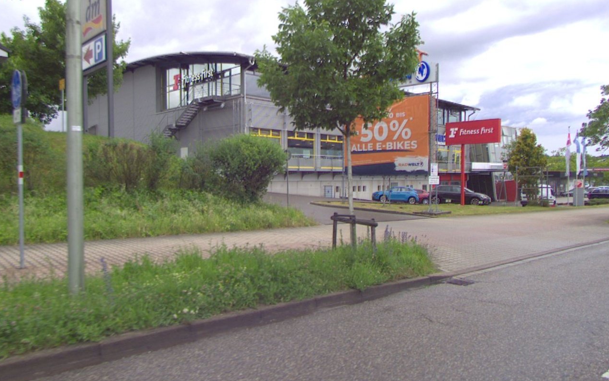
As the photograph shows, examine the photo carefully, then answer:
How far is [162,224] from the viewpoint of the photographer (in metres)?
12.2

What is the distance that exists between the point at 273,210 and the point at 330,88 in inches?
296

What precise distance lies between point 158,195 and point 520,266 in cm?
1044

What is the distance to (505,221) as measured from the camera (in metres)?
20.4

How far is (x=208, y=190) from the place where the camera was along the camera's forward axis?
16550 millimetres

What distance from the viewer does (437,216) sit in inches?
868

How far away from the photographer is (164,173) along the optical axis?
53.8ft

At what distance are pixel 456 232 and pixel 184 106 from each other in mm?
27591

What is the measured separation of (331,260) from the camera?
7544mm

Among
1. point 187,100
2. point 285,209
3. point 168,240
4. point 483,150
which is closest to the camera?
point 168,240

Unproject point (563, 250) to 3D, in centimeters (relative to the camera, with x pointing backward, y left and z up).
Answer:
(-1336, -681, -153)

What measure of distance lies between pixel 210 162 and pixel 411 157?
11.6m

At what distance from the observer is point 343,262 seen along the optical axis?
7686 mm

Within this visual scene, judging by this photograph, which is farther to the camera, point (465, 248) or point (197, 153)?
point (197, 153)

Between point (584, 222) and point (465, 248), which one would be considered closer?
point (465, 248)

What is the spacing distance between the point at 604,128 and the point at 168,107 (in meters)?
32.7

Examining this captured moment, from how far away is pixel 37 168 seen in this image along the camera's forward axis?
1401cm

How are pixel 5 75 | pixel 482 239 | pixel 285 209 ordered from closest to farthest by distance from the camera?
pixel 482 239 → pixel 285 209 → pixel 5 75

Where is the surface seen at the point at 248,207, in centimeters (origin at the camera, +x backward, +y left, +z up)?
(-1493, 180, -52)

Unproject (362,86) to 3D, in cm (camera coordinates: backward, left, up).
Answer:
(-800, -94, 165)

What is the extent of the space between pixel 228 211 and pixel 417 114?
13.2 m

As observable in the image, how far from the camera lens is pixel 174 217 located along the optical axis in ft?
40.7

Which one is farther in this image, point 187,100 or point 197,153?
point 187,100
